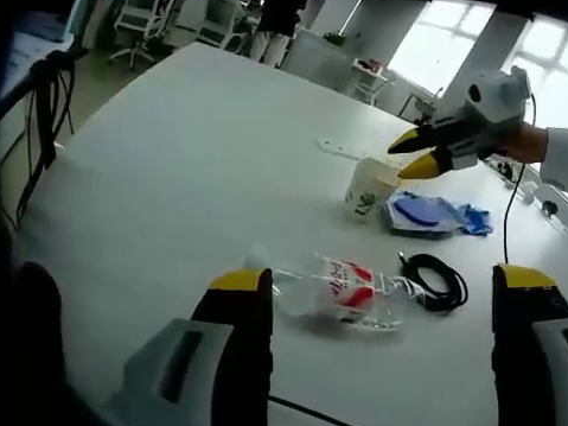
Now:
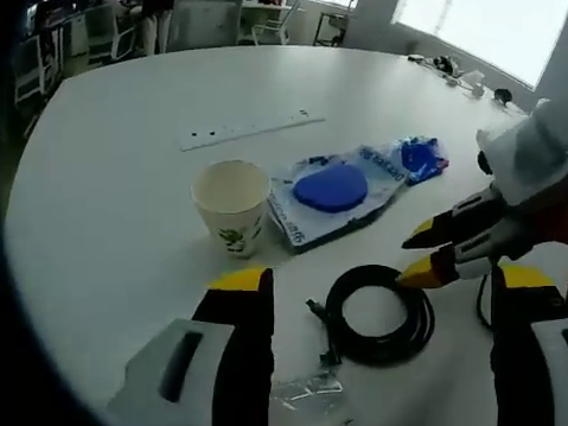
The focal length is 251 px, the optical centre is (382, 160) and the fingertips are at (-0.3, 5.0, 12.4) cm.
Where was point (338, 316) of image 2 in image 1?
[414, 270]
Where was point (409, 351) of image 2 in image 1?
[450, 306]
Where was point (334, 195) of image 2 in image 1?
[419, 214]
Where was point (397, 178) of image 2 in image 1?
[459, 222]
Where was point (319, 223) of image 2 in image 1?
[408, 224]
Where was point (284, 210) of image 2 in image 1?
[389, 208]
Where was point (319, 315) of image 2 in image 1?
[405, 262]
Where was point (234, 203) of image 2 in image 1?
[383, 177]
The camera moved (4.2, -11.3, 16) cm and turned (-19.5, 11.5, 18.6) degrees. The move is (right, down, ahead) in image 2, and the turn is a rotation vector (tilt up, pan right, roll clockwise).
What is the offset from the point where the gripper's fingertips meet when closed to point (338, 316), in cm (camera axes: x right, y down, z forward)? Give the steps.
Same point in image 1: (414, 270)
Lens distortion: too large to triangulate
Depth by eye ≈ 18.6 cm
Right of the camera ≈ -3.9 cm
Down from the camera ≈ 13.7 cm
From the fingertips = (right, down, depth) - fingertips = (-3.9, 13.7, 18.6) - (-0.3, 5.0, 12.4) = (-3.6, 8.7, 6.2) cm
Between the fingers? no
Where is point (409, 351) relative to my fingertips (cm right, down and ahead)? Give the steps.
Same point in image 1: (450, 306)
Lens distortion: too large to triangulate
Depth by eye ≈ 17.7 cm
Right of the camera ≈ 2.5 cm
Down from the camera ≈ 17.4 cm
From the fingertips = (right, down, depth) - fingertips = (2.5, 17.4, 17.7) - (-0.3, 5.0, 12.4) = (2.8, 12.4, 5.3) cm
Between the fingers? no
